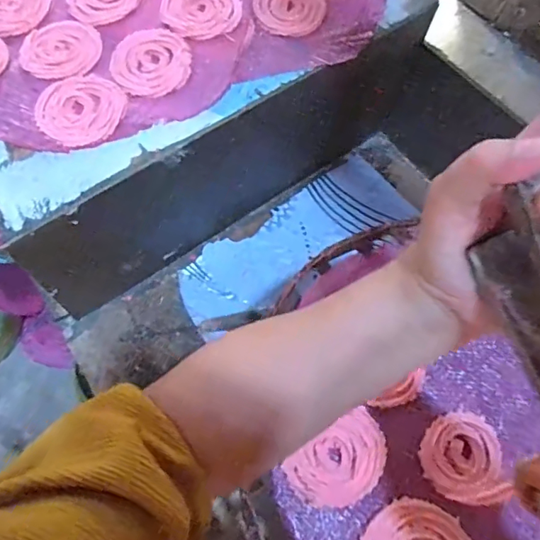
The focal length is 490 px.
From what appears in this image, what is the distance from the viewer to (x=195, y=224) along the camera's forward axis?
25.64 inches

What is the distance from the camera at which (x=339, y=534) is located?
36.5cm

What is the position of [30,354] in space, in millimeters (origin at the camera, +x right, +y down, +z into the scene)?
(-676, 225, 1359)

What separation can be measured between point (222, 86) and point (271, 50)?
0.073 metres

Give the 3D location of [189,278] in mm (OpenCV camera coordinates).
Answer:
(-109, 5, 644)

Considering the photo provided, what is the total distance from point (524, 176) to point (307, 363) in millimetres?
146

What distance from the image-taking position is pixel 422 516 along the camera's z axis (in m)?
0.370

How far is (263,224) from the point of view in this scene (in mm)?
682

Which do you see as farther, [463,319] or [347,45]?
[347,45]

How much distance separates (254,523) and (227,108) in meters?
0.349

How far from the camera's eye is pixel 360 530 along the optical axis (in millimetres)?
367

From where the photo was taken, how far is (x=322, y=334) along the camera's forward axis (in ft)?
0.919

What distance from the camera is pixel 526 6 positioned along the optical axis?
67.9 cm

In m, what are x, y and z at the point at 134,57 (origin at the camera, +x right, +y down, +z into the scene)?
(-0.137, -0.215, 0.461)

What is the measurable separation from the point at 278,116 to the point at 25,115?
0.319 metres

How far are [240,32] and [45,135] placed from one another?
0.721 feet

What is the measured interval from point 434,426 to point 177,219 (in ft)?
1.293

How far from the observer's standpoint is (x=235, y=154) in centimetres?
63.9

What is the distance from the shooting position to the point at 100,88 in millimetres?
447
